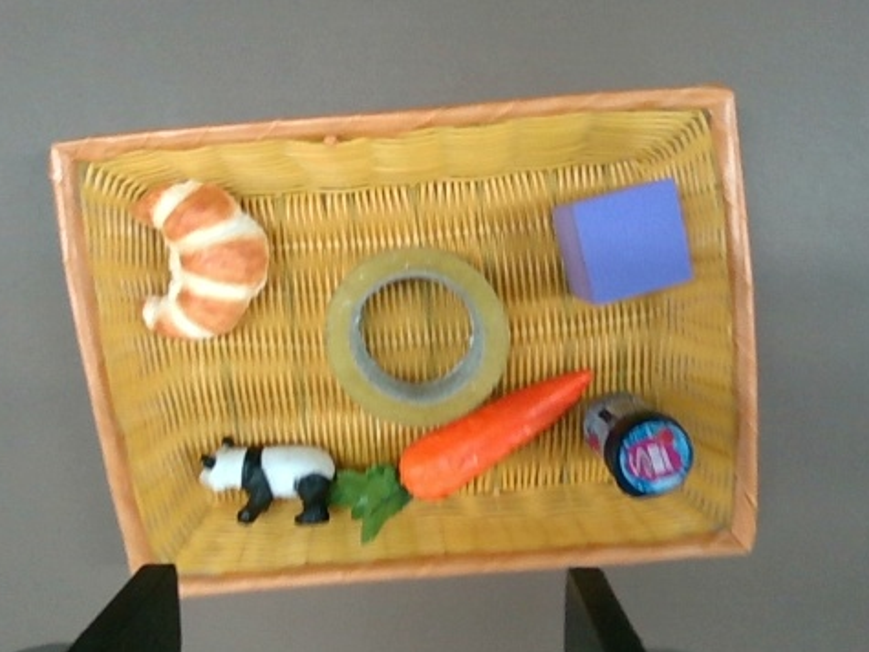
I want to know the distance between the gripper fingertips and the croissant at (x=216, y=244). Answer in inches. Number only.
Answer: 12.0
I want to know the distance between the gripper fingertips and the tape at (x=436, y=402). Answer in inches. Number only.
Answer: 11.3
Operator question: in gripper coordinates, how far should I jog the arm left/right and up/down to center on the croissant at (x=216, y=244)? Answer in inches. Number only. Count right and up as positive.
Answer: [-4.3, 3.9]
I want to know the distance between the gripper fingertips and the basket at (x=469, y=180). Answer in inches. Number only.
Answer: 13.7
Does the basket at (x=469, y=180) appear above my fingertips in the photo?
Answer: yes
